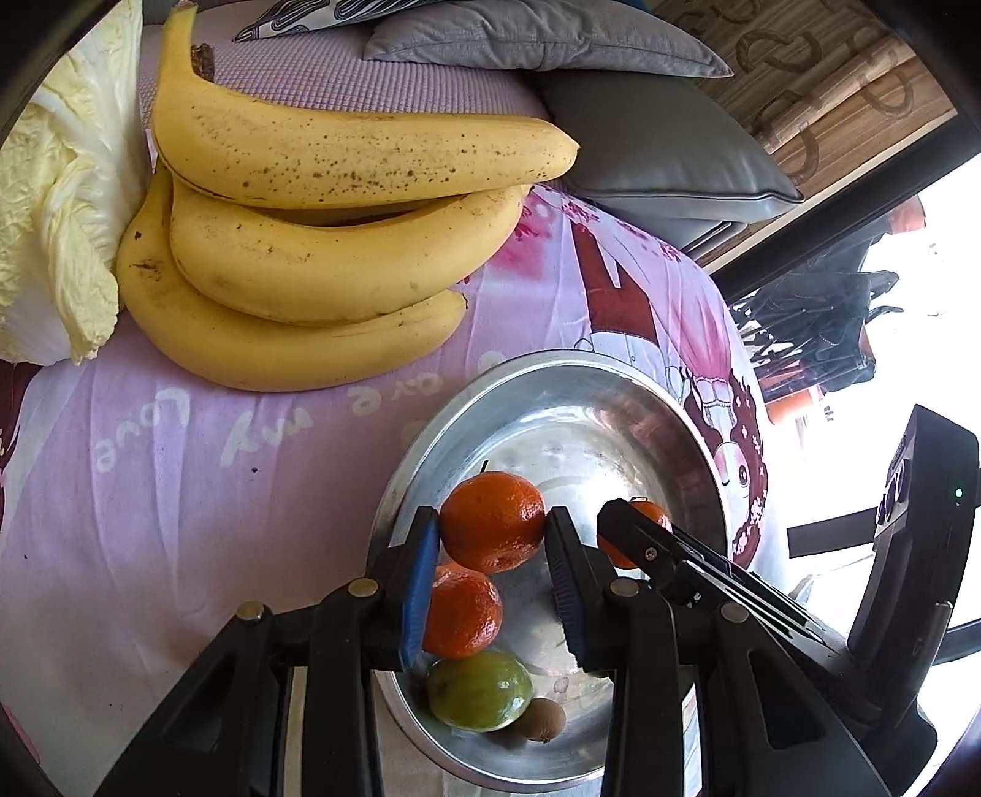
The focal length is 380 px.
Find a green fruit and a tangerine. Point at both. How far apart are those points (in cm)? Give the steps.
Green fruit: at (482, 693), depth ≈ 12.0 cm
Tangerine: at (492, 518), depth ≈ 11.7 cm
Offset across the image ≈ 7.6 cm
Depth offset = 12.0 − 11.7 = 0.3 cm
Total distance = √(offset across the image² + depth offset²) = √(7.6² + 0.3²) = 7.6 cm
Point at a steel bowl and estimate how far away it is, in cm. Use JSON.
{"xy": [580, 424], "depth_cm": 21.7}
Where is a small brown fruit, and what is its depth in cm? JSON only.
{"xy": [543, 720], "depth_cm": 13.9}
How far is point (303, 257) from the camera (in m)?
0.109
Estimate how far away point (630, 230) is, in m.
0.347
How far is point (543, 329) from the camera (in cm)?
23.3
